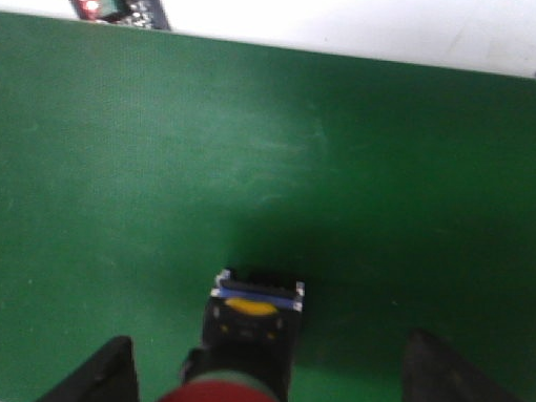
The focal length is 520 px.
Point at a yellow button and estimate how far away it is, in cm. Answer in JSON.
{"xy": [253, 308], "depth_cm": 14.7}
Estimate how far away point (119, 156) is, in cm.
17.5
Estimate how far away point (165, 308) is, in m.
0.19
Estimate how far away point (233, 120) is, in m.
0.17
